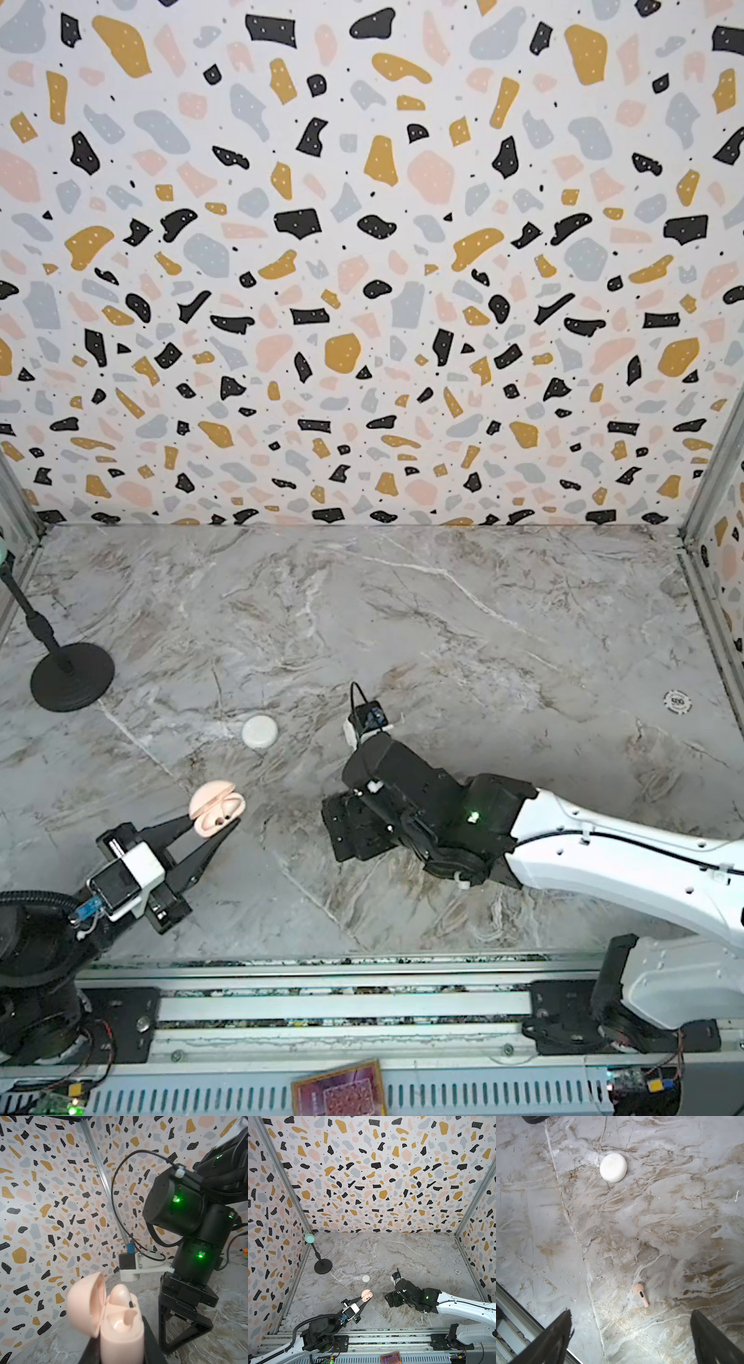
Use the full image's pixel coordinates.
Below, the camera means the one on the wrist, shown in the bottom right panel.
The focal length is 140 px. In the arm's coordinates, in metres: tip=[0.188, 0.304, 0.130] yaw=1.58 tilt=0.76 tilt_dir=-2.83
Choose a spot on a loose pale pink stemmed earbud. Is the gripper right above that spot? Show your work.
Loose pale pink stemmed earbud: pixel (641, 1294)
Where the gripper would land: (651, 1296)
Gap right in the image ≈ -0.015 m
Gap up in the image ≈ 0.001 m
Image right, in the arm's axes = (cos(yaw), sin(yaw)) = (cos(1.58), sin(1.58)) = (-0.009, 1.000)
Image up, in the arm's axes = (-sin(yaw), cos(yaw)) = (-1.000, -0.009)
Move = gap right × image right + gap up × image up = -0.015 × (-0.009, 1.000) + 0.001 × (-1.000, -0.009) = (-0.001, -0.015) m
Target = tip + move = (0.188, 0.304) + (-0.001, -0.015) = (0.187, 0.289) m
Length of the move = √((-0.001)² + (-0.015)²) = 0.015 m
Lined up (within 0.02 m)? 0.015 < 0.02, so yes
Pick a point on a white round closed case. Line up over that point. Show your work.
White round closed case: pixel (613, 1167)
Where the gripper would land: (651, 1296)
Gap right in the image ≈ -0.054 m
Gap up in the image ≈ 0.197 m
Image right, in the arm's axes = (cos(yaw), sin(yaw)) = (cos(1.58), sin(1.58)) = (-0.009, 1.000)
Image up, in the arm's axes = (-sin(yaw), cos(yaw)) = (-1.000, -0.009)
Move = gap right × image right + gap up × image up = -0.054 × (-0.009, 1.000) + 0.197 × (-1.000, -0.009) = (-0.197, -0.056) m
Target = tip + move = (0.188, 0.304) + (-0.197, -0.056) = (-0.009, 0.248) m
Length of the move = √((-0.197)² + (-0.056)²) = 0.205 m
Lined up already (within 0.02 m)? 0.205 ≥ 0.02, so no
